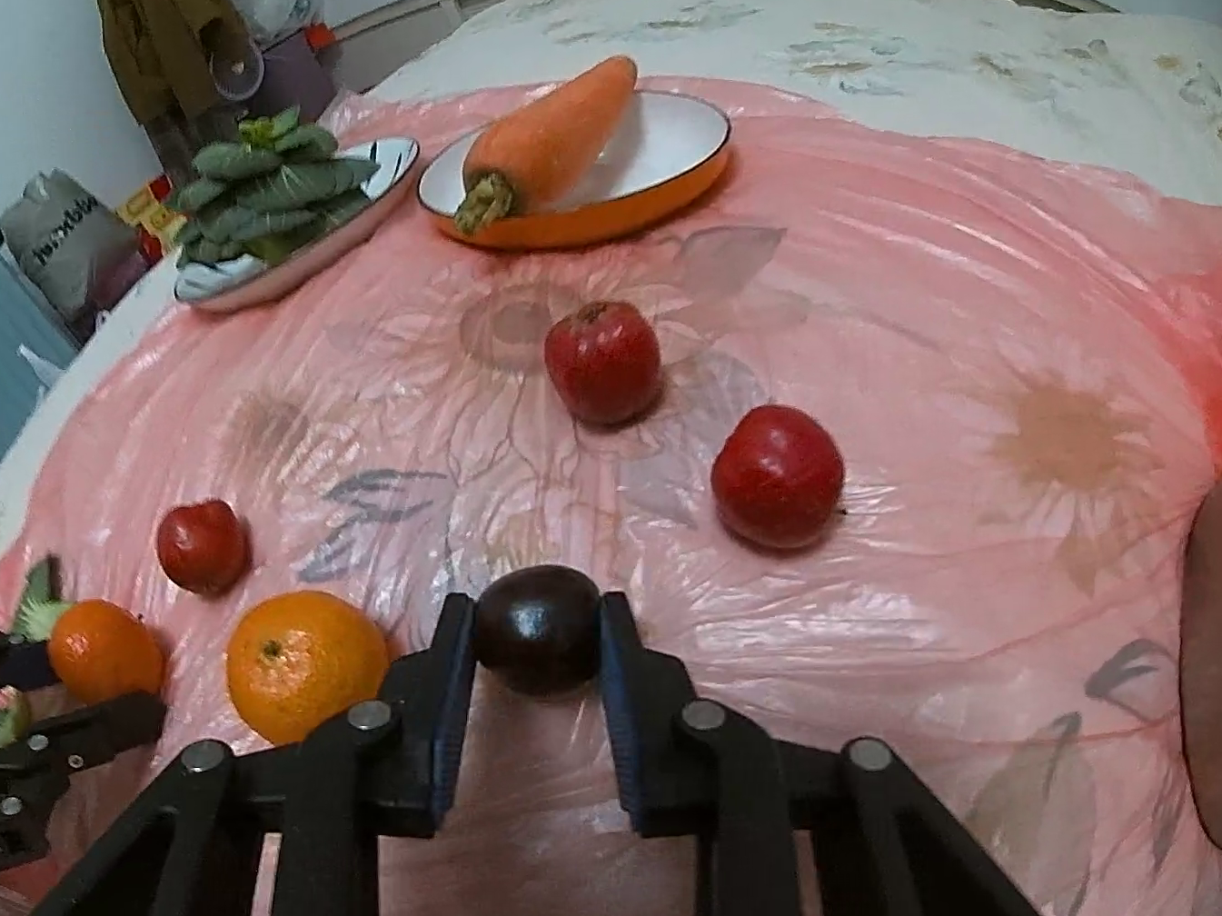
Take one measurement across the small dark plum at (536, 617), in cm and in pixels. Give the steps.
Actual size ≈ 2.8 cm
Edges: (535, 695), (538, 565)
Size in pixels = √((538 − 535)² + (695 − 565)²) = 130 px
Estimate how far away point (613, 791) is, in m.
0.103
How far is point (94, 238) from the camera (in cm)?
98.6
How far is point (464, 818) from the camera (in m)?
0.107
